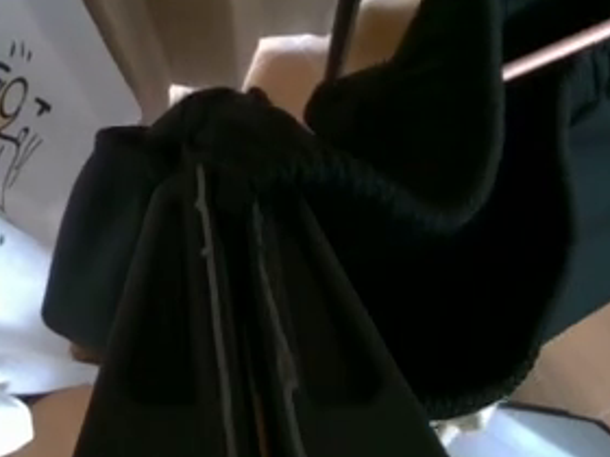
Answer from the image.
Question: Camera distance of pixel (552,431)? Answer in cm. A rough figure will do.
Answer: Around 102 centimetres.

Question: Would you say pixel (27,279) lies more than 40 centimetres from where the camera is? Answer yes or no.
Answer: yes

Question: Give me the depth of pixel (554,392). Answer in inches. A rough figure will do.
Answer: The camera is 51 inches from pixel (554,392).

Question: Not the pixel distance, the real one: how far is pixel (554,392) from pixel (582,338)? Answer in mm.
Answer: It's about 110 millimetres.

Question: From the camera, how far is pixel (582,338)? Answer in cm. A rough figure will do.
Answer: Somewhere near 133 centimetres.

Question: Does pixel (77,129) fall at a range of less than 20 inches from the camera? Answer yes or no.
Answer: no

